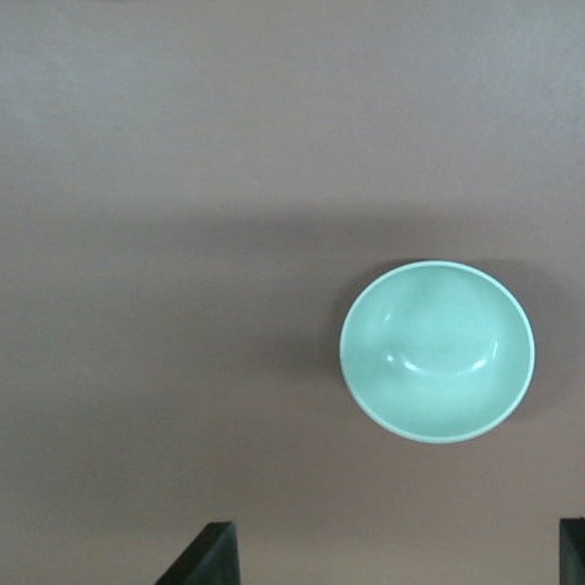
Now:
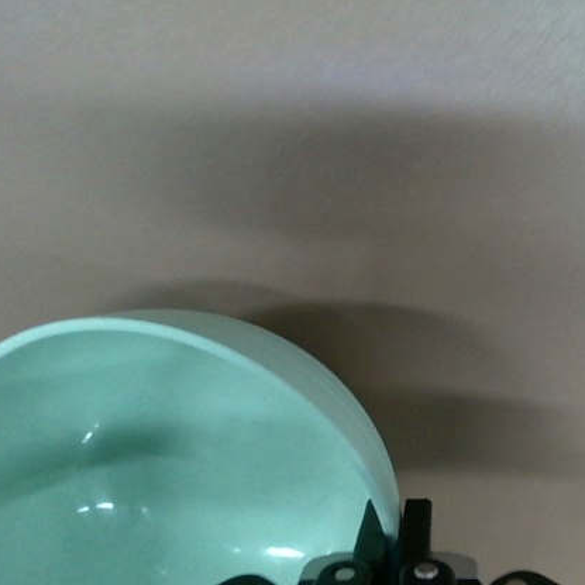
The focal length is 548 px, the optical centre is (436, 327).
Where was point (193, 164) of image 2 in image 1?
[419, 216]
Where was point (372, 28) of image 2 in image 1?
[491, 155]
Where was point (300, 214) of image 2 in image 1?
[465, 231]
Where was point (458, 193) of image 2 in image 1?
[531, 214]
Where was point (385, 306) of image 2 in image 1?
[503, 266]
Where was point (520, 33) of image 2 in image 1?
[549, 150]
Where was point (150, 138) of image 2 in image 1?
[400, 208]
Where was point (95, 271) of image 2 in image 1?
[372, 269]
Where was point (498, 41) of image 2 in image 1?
[540, 154]
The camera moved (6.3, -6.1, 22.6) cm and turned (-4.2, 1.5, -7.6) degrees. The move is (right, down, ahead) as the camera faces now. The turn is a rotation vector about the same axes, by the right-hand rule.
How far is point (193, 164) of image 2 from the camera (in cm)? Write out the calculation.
Same point in image 1: (419, 216)
Lens distortion: small
Without the rotation = (419, 216) rotated by (4.2, -1.5, 7.6) degrees = (422, 171)
Parallax in x = 422 − 193 = 229 px
Pixels from centre = 422 − 436 = -14 px
Depth = (focal length × move right − pixels from centre × move ahead) ÷ parallax = (548 × 6.3 − (-14) × 22.6) ÷ 229 = (3452.4 − (-316.4)) ÷ 229 = 3768.8 ÷ 229 = 16.5 cm
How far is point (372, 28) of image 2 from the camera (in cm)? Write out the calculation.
Same point in image 1: (491, 155)
Lens distortion: small
Without the rotation = (491, 155) rotated by (4.2, -1.5, 7.6) degrees = (503, 119)
Parallax in x = 503 − 372 = 131 px
Pixels from centre = 503 − 436 = 67 px
Depth = (focal length × move right − pixels from centre × move ahead) ÷ parallax = (548 × 6.3 − 67 × 22.6) ÷ 131 = (3452.4 − 1514.2) ÷ 131 = 1938.2 ÷ 131 = 14.8 cm
